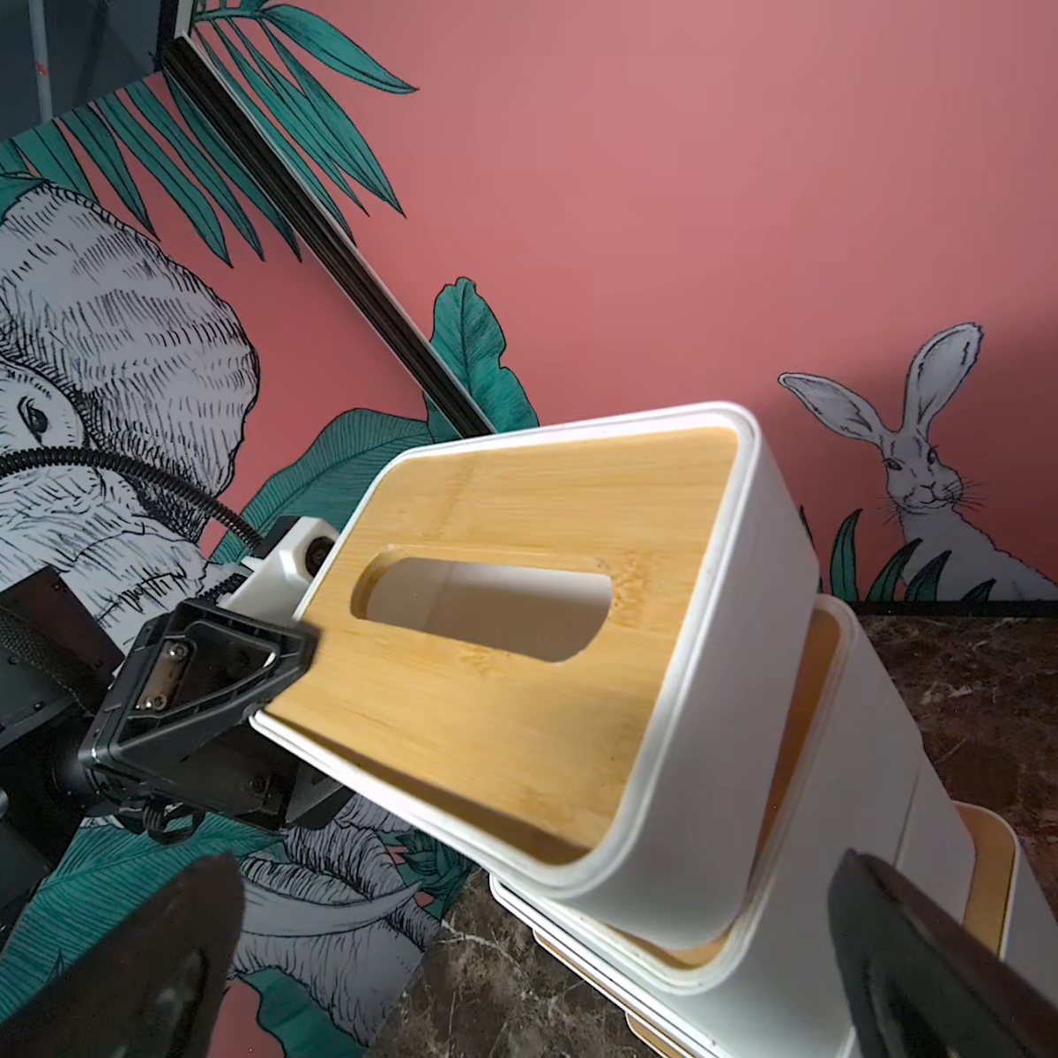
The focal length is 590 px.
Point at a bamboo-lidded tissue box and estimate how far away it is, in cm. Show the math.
Position in the image: (551, 721)
Opposite edges: (478, 859), (660, 411)
Size in pixels = sqrt((660 - 478)^2 + (859 - 411)^2) = 484 px
Real size: about 12.5 cm
Distance = focal length * real size / size in pixels = 590 * 12.5 / 484 = 15.2 cm
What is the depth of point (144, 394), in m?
0.661
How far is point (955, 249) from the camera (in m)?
0.436
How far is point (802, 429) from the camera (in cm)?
61.0
